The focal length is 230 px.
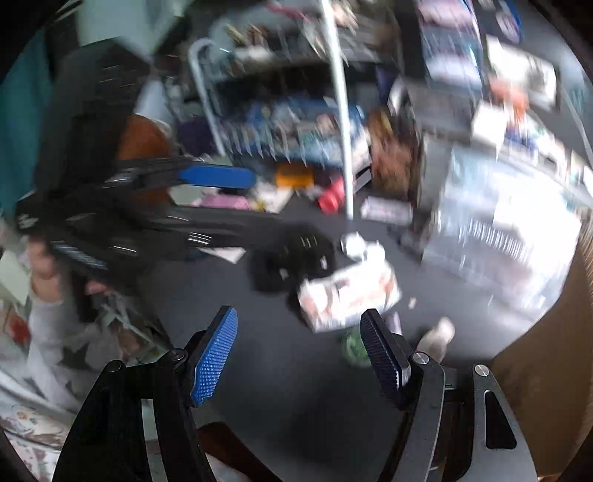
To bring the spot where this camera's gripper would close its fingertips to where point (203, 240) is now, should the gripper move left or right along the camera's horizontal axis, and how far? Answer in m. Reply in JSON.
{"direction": "left", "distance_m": 0.047}

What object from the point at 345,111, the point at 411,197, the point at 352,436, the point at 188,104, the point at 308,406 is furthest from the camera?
the point at 188,104

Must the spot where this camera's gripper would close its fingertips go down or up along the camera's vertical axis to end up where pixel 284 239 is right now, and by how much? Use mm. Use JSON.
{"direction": "up", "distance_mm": 53}

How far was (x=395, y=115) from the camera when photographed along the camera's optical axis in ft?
0.902

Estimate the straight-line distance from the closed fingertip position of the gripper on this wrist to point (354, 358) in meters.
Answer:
0.118

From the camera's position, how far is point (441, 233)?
24.0 cm

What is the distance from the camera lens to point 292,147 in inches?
14.37

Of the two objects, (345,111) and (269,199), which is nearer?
(345,111)

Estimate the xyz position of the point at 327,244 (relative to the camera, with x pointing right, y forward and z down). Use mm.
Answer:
(37, 266, -9)

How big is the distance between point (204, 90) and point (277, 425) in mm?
595

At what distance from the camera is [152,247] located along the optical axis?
0.302 ft

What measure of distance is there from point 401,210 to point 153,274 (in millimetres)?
440

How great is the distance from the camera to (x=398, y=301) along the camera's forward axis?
0.786 feet

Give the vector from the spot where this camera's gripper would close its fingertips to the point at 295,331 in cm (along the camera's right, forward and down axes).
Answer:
(-0.2, 11.2, 4.9)

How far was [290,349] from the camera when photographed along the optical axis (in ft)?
0.743

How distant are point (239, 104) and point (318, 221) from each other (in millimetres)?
362

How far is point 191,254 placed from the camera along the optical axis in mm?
363

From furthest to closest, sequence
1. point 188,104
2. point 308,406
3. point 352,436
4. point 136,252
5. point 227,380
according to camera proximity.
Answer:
point 188,104 → point 227,380 → point 308,406 → point 352,436 → point 136,252

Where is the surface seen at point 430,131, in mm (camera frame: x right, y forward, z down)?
(197, 256, -178)

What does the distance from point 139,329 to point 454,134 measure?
3.674 ft

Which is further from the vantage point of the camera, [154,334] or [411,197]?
[154,334]

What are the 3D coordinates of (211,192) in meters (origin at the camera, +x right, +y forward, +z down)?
(-0.179, 0.452, -0.129)

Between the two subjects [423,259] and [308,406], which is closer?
[308,406]

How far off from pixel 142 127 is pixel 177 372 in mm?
358

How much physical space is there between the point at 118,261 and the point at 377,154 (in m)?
0.383

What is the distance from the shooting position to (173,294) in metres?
0.307

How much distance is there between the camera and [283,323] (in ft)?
0.818
